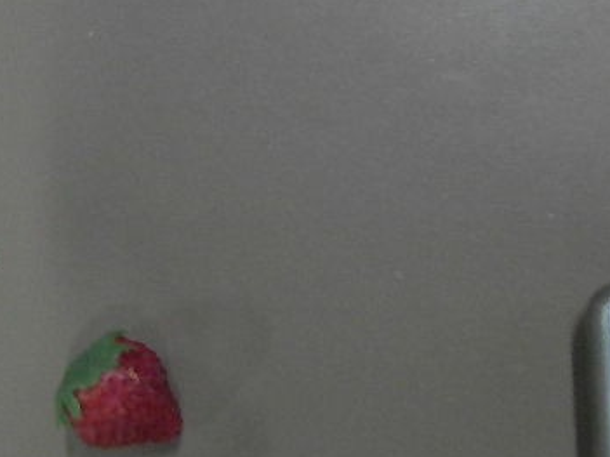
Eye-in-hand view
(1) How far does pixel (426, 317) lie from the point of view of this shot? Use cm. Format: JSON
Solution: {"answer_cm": 25}
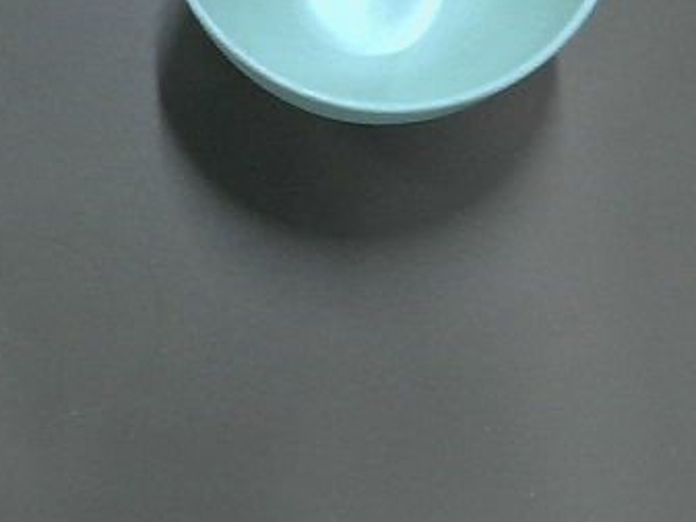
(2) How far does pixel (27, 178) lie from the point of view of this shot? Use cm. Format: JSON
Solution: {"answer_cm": 31}
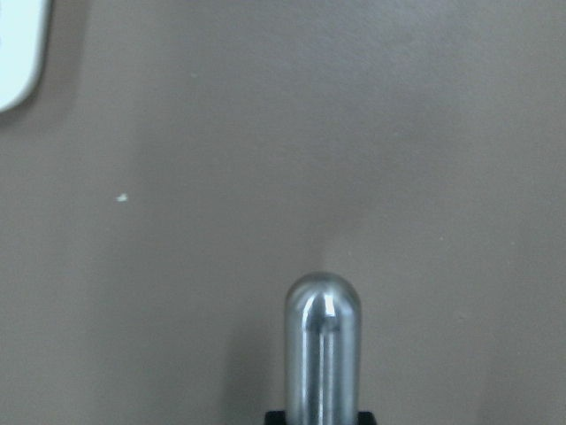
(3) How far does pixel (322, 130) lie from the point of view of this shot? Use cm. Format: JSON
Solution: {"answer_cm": 22}
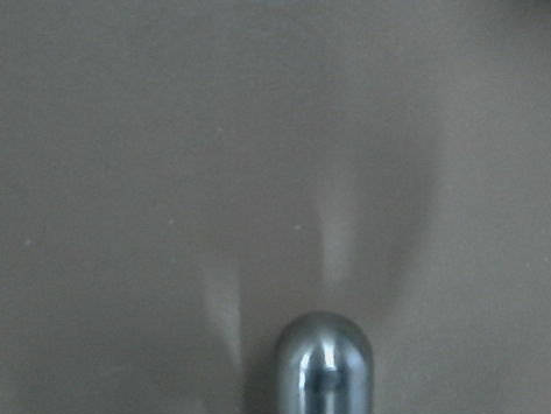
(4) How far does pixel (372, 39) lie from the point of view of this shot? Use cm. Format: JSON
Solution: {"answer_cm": 15}
